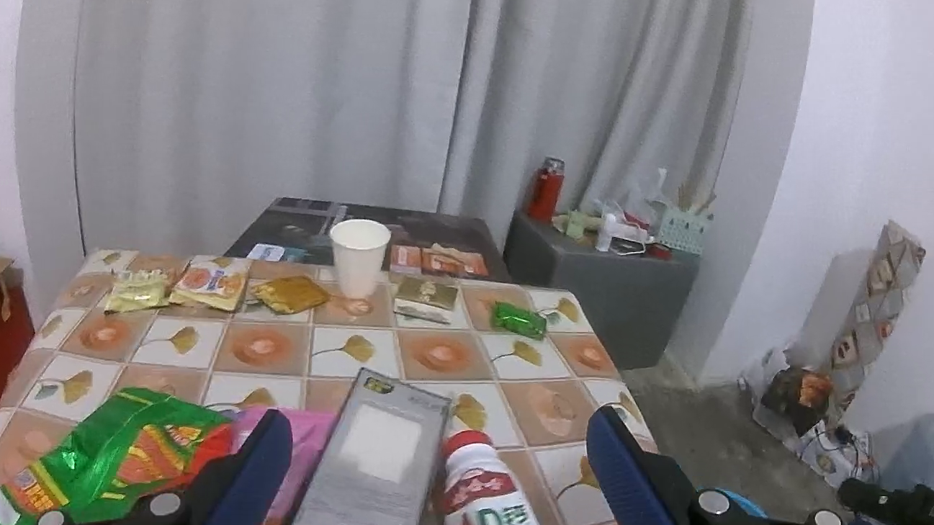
the paper cup physical width:
61 millimeters.
far object the paper cup vs the green packet at (144, 441):
The paper cup.
the paper cup length estimate:
101 millimeters.
